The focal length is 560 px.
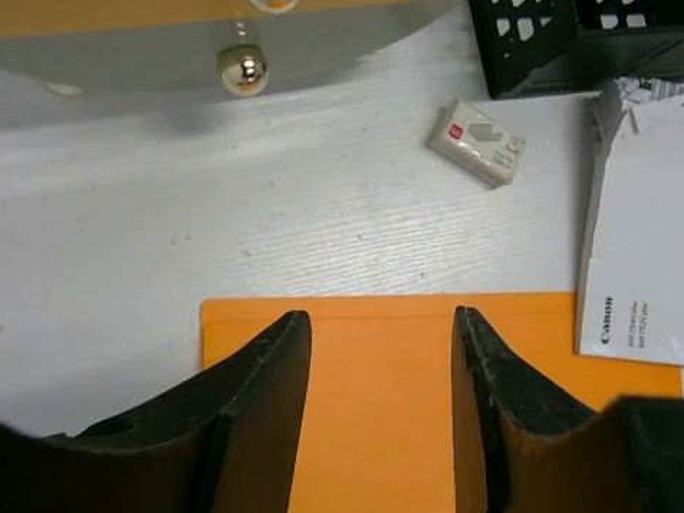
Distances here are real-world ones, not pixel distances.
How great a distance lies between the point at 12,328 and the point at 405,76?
0.250 m

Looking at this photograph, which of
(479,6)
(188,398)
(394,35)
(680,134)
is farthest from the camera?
(680,134)

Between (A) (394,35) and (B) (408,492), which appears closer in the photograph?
(A) (394,35)

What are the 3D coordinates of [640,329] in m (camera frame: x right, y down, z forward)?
(0.201, 0.049, 0.360)

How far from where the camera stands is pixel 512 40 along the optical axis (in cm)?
32.7

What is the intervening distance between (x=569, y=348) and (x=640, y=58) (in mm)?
183

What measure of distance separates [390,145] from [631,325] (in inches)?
7.91

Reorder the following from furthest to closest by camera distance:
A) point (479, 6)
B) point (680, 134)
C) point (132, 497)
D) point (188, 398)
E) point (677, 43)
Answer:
point (680, 134) → point (479, 6) → point (677, 43) → point (188, 398) → point (132, 497)

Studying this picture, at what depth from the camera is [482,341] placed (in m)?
0.116

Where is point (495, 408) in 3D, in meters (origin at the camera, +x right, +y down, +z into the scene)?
(0.023, 0.023, 0.081)

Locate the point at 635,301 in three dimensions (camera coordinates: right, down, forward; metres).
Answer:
(0.199, 0.030, 0.362)

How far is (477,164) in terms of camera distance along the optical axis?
33.2 centimetres

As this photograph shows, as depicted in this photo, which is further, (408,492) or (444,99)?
(444,99)

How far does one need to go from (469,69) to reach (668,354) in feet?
0.770

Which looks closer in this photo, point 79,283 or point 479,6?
point 79,283

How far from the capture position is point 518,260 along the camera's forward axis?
0.345m

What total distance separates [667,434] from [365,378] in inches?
11.01

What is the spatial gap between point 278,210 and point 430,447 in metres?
0.159

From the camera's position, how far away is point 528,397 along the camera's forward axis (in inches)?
3.25

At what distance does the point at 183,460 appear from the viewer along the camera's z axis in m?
0.068

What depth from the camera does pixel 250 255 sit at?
0.306 meters

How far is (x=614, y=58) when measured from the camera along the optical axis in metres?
0.314

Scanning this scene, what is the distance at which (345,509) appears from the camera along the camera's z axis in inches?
11.80
